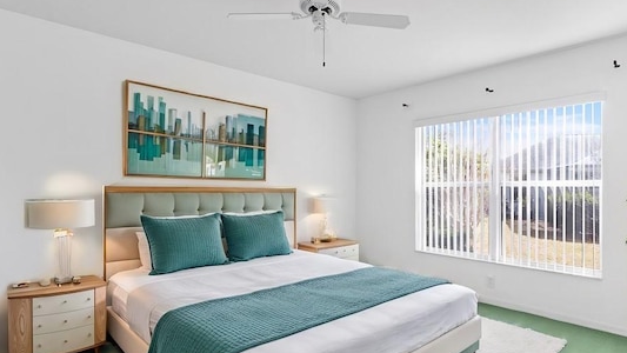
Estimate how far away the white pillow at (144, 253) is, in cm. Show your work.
Edges: (141, 230), (147, 270)
Real span ≈ 34.9 cm
Span in the image = sqrt((147 - 141)^2 + (270 - 230)^2) = 40 px
Focal length ≈ 370 px
Depth = focal length * real span / span in the image = 370 * 34.9 / 40 = 322.8 cm
